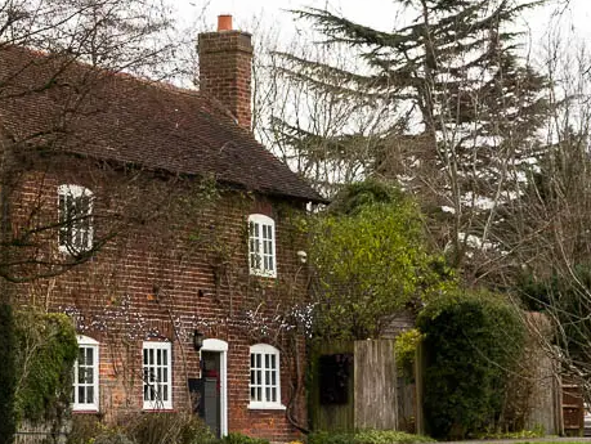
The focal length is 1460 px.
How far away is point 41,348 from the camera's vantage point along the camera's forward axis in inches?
916

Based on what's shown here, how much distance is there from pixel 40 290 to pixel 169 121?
995cm

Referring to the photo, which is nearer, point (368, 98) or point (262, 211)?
point (262, 211)

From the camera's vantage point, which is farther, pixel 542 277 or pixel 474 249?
pixel 474 249

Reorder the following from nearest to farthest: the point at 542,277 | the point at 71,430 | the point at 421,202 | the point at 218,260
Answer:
the point at 71,430 → the point at 218,260 → the point at 542,277 → the point at 421,202

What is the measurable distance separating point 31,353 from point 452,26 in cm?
2198

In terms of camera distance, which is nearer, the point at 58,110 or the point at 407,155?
the point at 58,110

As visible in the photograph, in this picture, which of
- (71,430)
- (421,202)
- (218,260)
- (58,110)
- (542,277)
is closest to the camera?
(58,110)

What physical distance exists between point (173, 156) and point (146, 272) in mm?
7551

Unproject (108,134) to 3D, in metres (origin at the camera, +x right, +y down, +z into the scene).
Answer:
(-1.50, -0.71, 11.72)

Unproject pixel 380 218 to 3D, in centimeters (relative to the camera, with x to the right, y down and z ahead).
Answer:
(180, -8, 3152)

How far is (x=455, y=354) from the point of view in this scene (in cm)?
3022

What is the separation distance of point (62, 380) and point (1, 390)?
3.33 m

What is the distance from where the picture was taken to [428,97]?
43842 millimetres

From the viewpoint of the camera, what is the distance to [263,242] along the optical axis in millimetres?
30654

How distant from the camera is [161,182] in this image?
12.1m

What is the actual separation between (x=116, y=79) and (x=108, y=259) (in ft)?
47.0

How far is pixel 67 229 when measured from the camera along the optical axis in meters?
11.8

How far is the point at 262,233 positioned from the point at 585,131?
8.79m

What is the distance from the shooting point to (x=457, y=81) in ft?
144

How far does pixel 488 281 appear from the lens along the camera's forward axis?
4235 cm

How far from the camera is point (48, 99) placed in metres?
11.8

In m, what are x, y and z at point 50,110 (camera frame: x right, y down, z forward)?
(-1.96, -0.90, 11.64)
